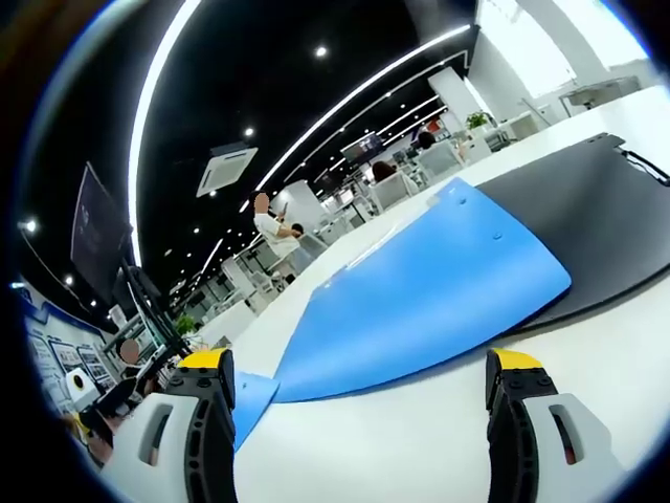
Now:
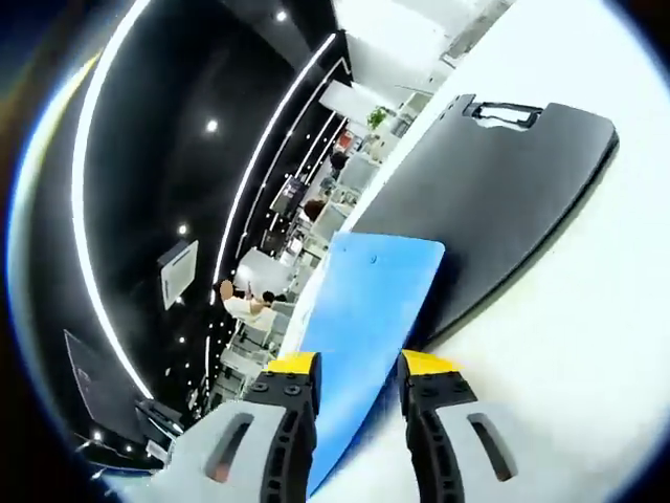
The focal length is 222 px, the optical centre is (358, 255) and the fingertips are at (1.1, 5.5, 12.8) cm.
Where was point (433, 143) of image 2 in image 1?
[575, 156]
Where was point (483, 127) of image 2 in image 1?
[632, 167]
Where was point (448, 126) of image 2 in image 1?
[593, 151]
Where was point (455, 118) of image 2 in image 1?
[606, 148]
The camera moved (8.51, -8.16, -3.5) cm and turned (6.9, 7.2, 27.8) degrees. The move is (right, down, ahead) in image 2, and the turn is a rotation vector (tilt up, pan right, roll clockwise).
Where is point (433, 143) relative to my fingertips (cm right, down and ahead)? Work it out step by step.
Same point in image 1: (575, 156)
Lens distortion: too large to triangulate
Estimated depth ≈ 25.6 cm
Right of the camera ≈ 10.0 cm
Down from the camera ≈ -14.8 cm
Offset = (right, down, depth) - fingertips = (10.0, -14.8, 25.6) - (1.1, 5.5, 12.8) = (8.9, -20.3, 12.8) cm
Between the fingers? no
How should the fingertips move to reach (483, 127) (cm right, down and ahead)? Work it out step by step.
Same point in image 1: (632, 167)
Lens distortion: too large to triangulate
Estimated depth ≈ 16.3 cm
Right of the camera ≈ 12.0 cm
Down from the camera ≈ -12.3 cm
Offset = (right, down, depth) - fingertips = (12.0, -12.3, 16.3) - (1.1, 5.5, 12.8) = (10.9, -17.8, 3.5) cm
Between the fingers? no
